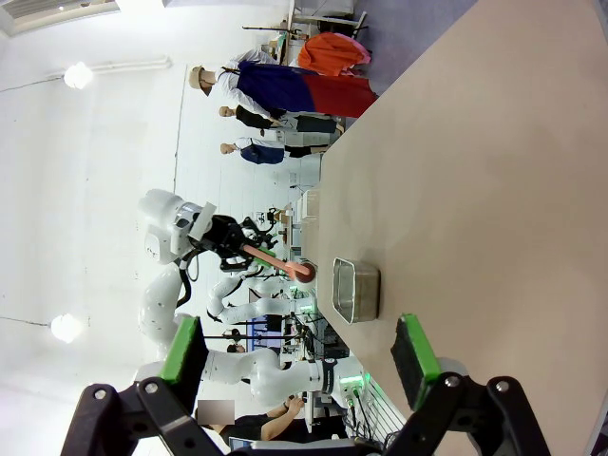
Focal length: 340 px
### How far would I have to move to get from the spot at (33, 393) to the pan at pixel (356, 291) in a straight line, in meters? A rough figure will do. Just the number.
4.87

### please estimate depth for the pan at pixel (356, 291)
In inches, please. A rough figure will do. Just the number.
25

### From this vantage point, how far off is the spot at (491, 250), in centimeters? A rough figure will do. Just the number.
34

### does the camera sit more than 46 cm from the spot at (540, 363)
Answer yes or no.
no

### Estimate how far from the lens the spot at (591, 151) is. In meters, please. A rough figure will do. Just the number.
0.20

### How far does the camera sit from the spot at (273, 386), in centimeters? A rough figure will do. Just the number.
106

